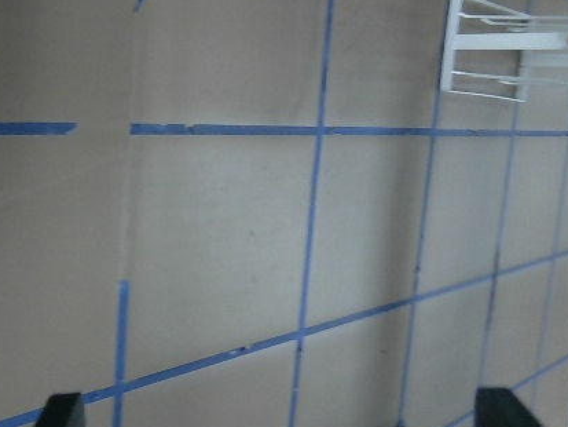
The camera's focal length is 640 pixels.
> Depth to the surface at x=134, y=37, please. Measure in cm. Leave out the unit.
52.7
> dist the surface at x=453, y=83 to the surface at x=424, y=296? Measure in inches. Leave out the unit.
12.1
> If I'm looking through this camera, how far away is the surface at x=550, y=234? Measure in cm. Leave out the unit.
124.8
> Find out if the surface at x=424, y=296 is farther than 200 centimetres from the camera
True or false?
False
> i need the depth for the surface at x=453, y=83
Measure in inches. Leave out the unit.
35.7
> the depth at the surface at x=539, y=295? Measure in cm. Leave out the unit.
125.6
